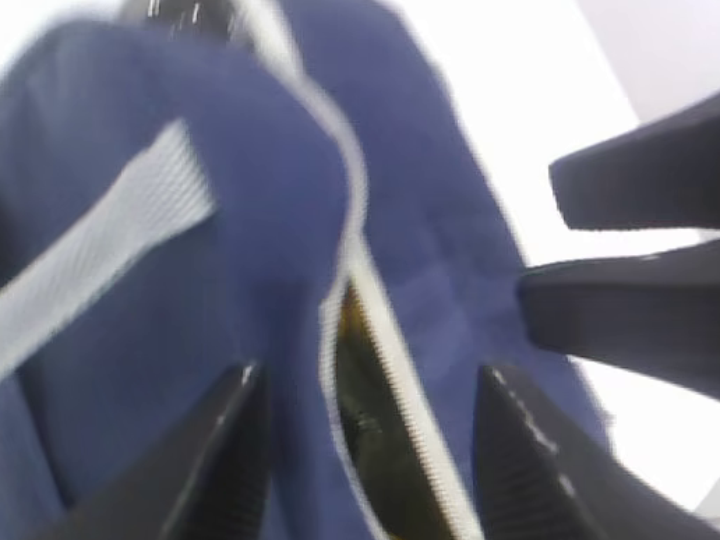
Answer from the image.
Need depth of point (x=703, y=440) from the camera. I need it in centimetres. 63.7 cm
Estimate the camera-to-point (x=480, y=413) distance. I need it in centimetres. 11.4 cm
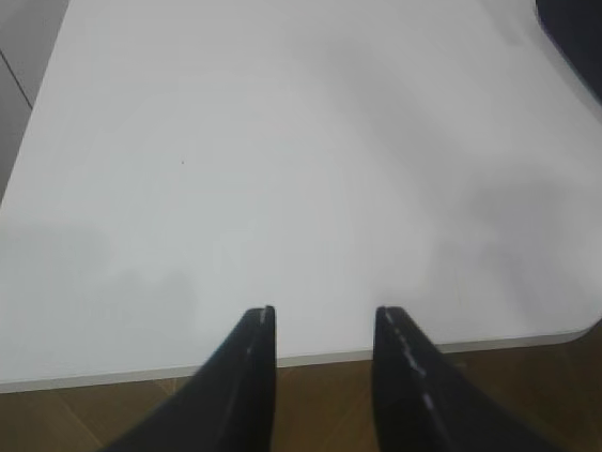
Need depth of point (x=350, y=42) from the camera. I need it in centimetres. 54.5 cm
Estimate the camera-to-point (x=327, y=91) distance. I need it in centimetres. 50.1 cm
